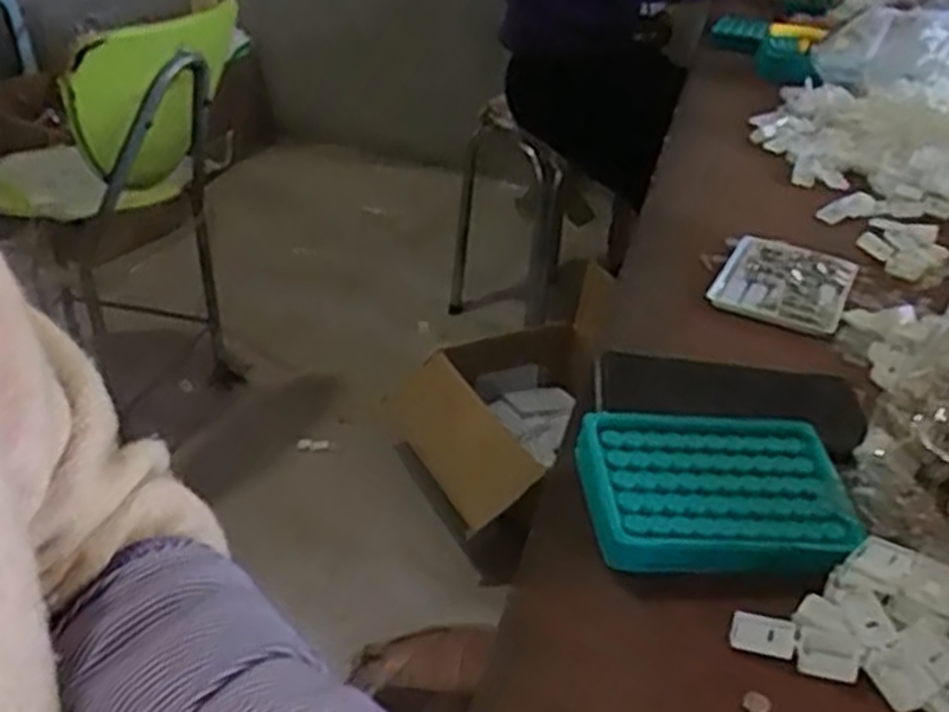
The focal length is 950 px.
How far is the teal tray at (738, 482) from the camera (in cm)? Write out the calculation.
Opposite edges: (583, 492), (847, 492)
Actual span ~ 14.0 cm
Span in the image = 847 - 583 = 264 px
Depth = focal length * actual span / span in the image = 950 * 14.0 / 264 = 50.4 cm
